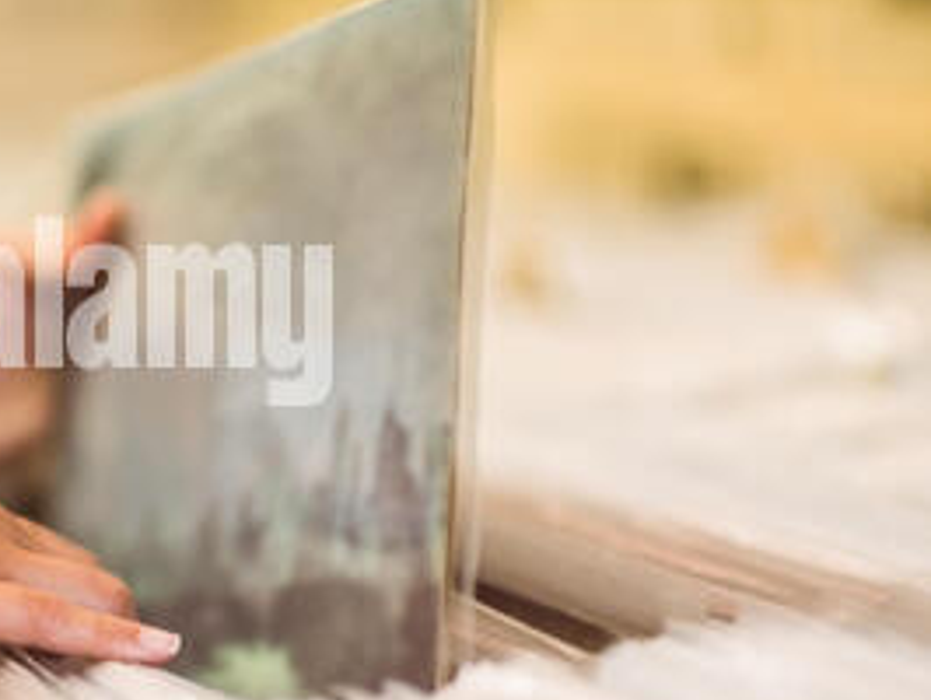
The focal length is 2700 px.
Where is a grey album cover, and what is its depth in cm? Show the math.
Location: (295, 285)
Edge pixels: (246, 691), (344, 12)
Size in the image = √((344 - 246)² + (691 - 12)²) = 686 px
Actual size ≈ 29.4 cm
Depth = focal length · actual size / size in the image = 2700 · 29.4 / 686 = 115.7 cm
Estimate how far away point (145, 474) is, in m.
1.299
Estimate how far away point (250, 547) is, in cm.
119.2
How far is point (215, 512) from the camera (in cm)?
122.7
